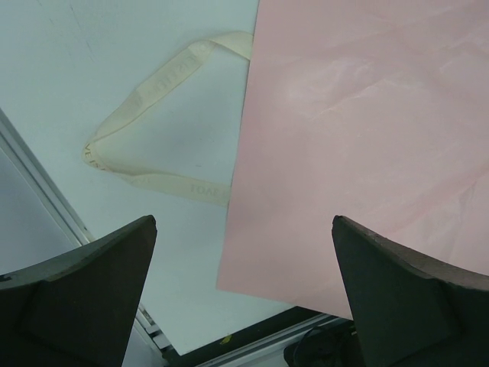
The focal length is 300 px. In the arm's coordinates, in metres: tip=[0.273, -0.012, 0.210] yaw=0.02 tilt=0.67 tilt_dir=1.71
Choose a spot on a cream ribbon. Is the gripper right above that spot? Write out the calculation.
Cream ribbon: at (172, 74)
Going straight down, the gripper lands at: (261, 166)
Error right in the image ≈ -0.096 m
Error up in the image ≈ 0.099 m
Image right, in the arm's axes = (cos(yaw), sin(yaw)) = (cos(0.02), sin(0.02)) = (1.000, 0.020)
Image up, in the arm's axes = (-sin(yaw), cos(yaw)) = (-0.020, 1.000)
Move = error right * image right + error up * image up = -0.096 * (1.000, 0.020) + 0.099 * (-0.020, 1.000) = (-0.098, 0.097) m
Goal = tip + move = (0.273, -0.012) + (-0.098, 0.097) = (0.175, 0.085) m
Distance to move = sqrt((-0.098)^2 + 0.097^2) = 0.138 m
Lined up (within 0.02 m)? 0.138 >= 0.02, so no
